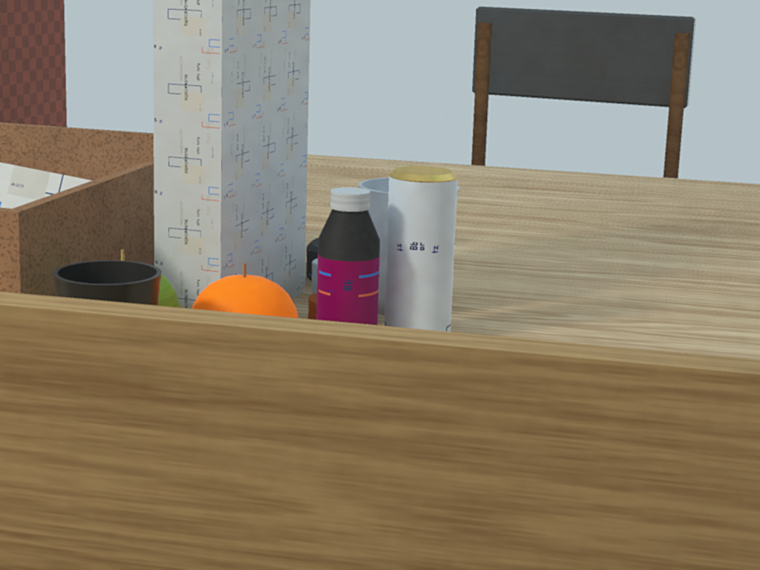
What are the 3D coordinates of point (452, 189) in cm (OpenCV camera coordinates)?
(5.6, -7.3, 107.2)

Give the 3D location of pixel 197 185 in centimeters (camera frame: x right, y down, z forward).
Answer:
(-13.7, -7.4, 104.4)

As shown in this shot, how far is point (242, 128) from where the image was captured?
1.07 metres

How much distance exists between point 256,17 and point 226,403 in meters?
0.56

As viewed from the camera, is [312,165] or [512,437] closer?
[512,437]

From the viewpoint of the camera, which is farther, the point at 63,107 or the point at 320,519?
the point at 63,107

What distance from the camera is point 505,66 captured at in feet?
8.91

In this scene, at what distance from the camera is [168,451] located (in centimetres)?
57.9

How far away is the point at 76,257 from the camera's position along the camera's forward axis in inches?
40.79

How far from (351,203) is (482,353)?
51.2cm

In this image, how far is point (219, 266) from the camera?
1054mm

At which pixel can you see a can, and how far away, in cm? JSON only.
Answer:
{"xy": [420, 248], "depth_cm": 107.1}

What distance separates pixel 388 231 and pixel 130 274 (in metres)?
0.23

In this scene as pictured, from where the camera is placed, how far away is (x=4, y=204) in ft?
3.86

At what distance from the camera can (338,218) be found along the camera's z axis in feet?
3.43

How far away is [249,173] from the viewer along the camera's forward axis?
1091mm

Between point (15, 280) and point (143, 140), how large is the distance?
1.311 feet

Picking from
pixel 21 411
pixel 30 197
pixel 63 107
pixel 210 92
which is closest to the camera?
pixel 21 411
